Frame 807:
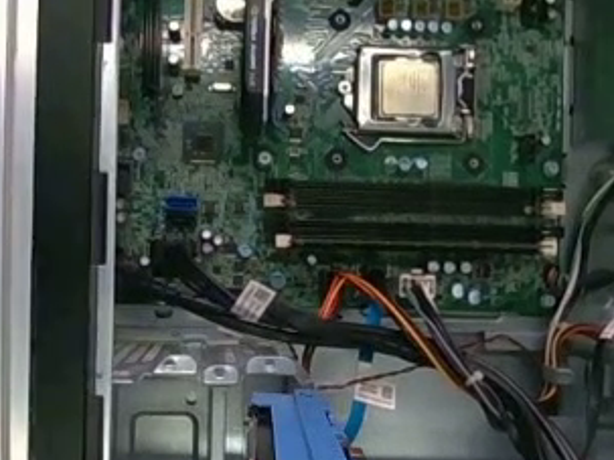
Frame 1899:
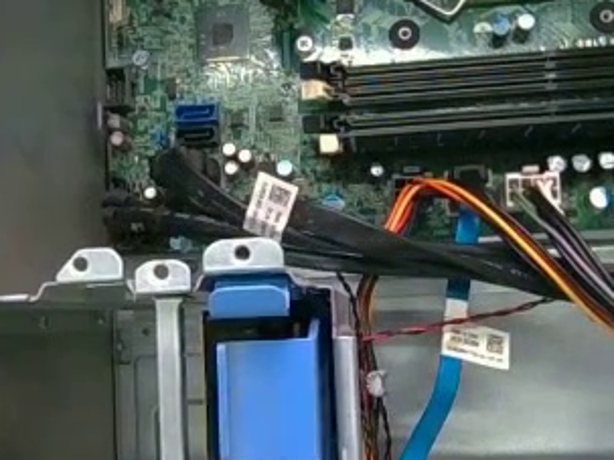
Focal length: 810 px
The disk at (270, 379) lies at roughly 16.9 cm from the camera.
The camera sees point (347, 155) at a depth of 31.2 cm.
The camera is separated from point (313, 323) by 17.7 cm.
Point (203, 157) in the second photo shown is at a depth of 31.1 cm.
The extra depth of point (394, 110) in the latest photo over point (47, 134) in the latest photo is 4.8 cm.
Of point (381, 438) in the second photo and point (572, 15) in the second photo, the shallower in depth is point (381, 438) in the second photo.
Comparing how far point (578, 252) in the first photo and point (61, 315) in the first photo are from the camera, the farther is point (578, 252) in the first photo.
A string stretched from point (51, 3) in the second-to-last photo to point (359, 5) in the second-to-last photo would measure 21.4 cm.
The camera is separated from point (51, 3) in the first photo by 27.0 cm.
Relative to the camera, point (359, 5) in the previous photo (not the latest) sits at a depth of 44.5 cm.
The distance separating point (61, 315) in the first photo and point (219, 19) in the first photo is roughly 22.1 cm.
